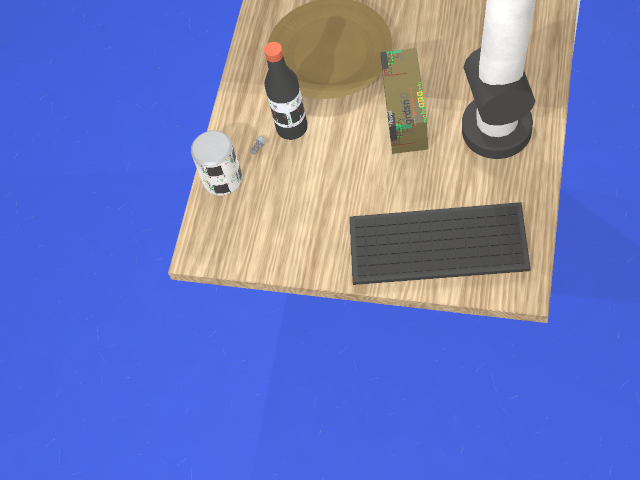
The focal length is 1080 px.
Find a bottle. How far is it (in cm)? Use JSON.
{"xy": [284, 95], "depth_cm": 190.2}
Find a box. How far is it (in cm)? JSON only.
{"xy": [404, 101], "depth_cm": 192.5}
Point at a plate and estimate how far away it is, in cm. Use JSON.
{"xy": [333, 46], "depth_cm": 211.1}
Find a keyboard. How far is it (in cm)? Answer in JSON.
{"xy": [438, 243], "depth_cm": 186.3}
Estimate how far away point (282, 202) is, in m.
1.959
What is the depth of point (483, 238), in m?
1.857
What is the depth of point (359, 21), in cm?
212.4
